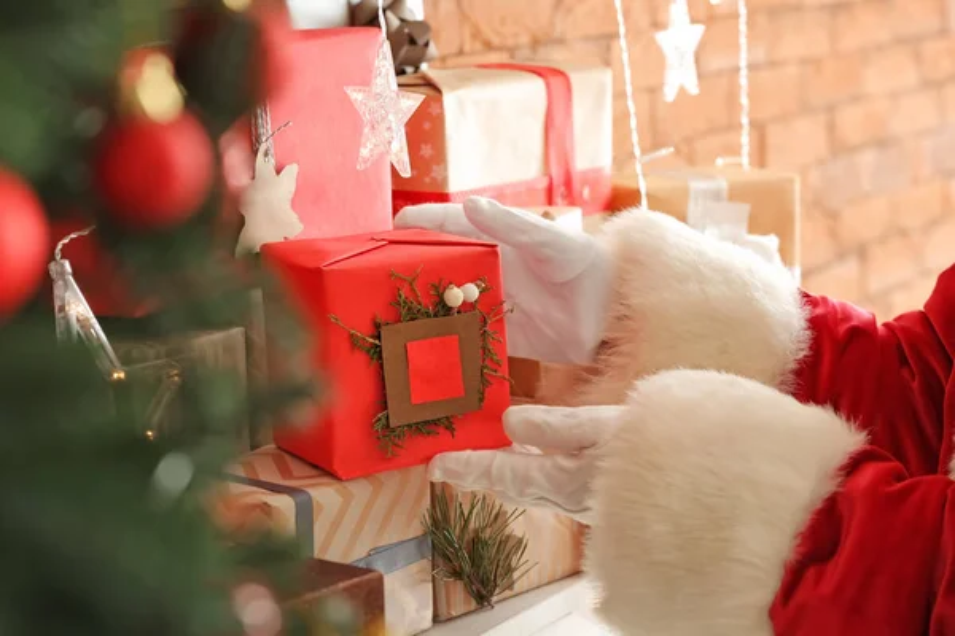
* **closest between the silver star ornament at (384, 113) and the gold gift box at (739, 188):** the silver star ornament
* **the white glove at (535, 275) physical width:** 9 centimeters
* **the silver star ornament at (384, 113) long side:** 12 centimeters
